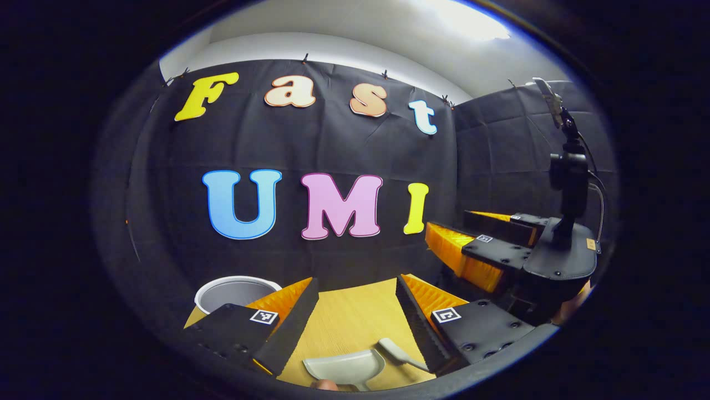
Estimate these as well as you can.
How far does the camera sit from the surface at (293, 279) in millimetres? Approximately 561 mm
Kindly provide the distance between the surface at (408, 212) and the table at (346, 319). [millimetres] Approximately 520 mm
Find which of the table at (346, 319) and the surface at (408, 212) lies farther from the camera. The surface at (408, 212)
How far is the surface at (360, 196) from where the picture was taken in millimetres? Approximately 637 mm
